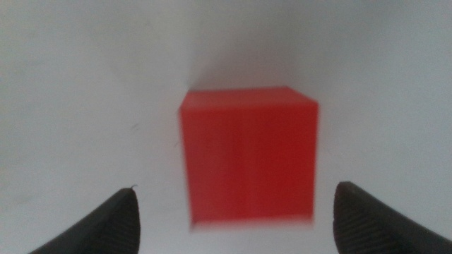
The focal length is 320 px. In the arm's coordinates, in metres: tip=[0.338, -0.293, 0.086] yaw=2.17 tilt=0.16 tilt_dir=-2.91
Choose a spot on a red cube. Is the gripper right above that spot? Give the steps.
Red cube: pixel (246, 159)
Spot straight below the gripper: (234, 181)
Error right in the image: about 0.006 m
Error up in the image: about 0.010 m
Image right, in the arm's axes = (cos(yaw), sin(yaw)) = (cos(2.17), sin(2.17)) = (-0.564, 0.826)
Image up, in the arm's axes = (-sin(yaw), cos(yaw)) = (-0.826, -0.564)
Move = error right * image right + error up * image up = 0.006 * (-0.564, 0.826) + 0.010 * (-0.826, -0.564) = (-0.012, -0.001) m
Goal = tip + move = (0.338, -0.293) + (-0.012, -0.001) = (0.326, -0.294) m
Length of the move = sqrt((-0.012)^2 + (-0.001)^2) = 0.012 m
Lined up (within 0.02 m)? 0.012 < 0.02, so yes
